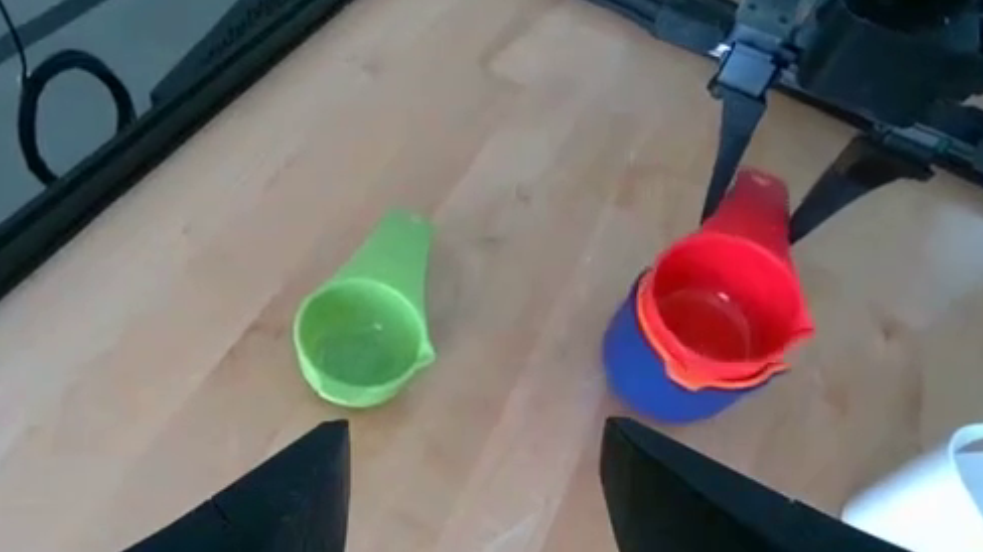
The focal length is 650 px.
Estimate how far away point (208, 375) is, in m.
0.336
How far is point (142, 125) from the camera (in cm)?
39.4
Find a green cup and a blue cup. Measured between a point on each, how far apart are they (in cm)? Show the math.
Green cup: pixel (361, 335), depth: about 35.8 cm
Blue cup: pixel (657, 397), depth: about 33.8 cm
Difference in the image plane: about 15.9 cm
Depth difference = 35.8 - 33.8 = 2.0 cm
Distance = sqrt(difference in the image plane^2 + depth difference^2) = sqrt(15.9^2 + 2.0^2) = 16.0 cm
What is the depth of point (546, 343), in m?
0.385
